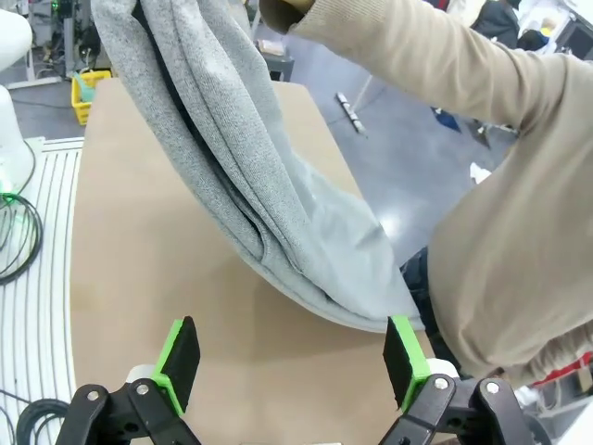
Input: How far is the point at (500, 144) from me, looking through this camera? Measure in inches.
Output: 134.3
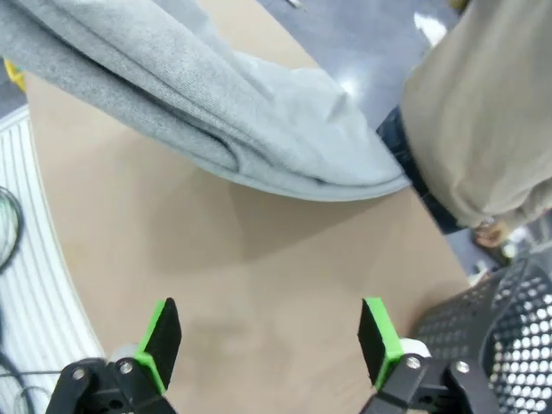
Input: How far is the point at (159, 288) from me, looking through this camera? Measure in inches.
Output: 16.9
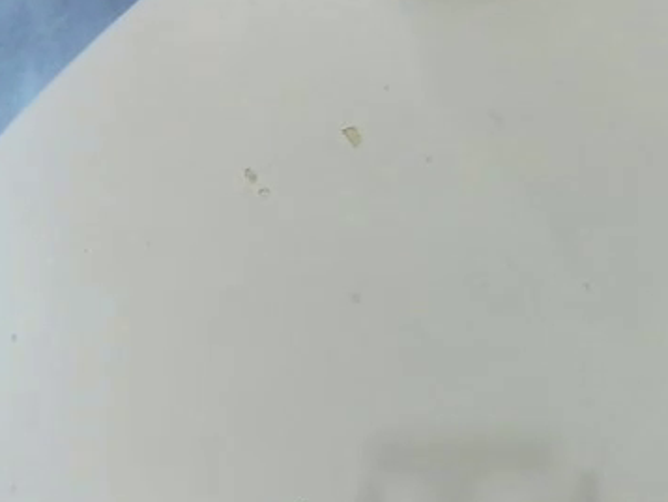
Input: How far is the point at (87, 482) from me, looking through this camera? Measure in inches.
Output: 14.0
